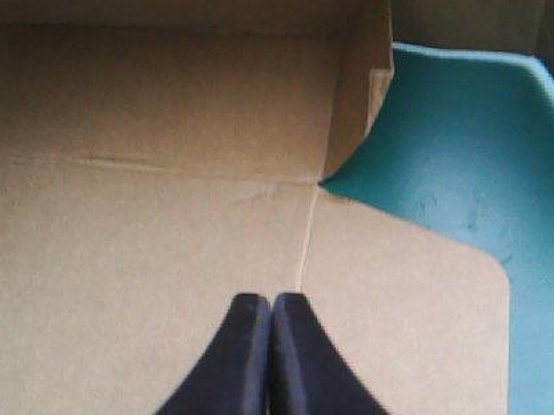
> What's the depth to pixel [211, 309]? Use centimetres. Leave out the unit.
29
> What's the depth to pixel [60, 273]? Use centimetres. Leave out the unit.
31
> What's the depth to pixel [64, 402]? Use centimetres. Leave out the unit.
28
> What's the depth to pixel [16, 338]? Use centimetres. Leave out the unit.
30
> What's the depth to pixel [7, 279]? Use centimetres. Leave out the unit.
31
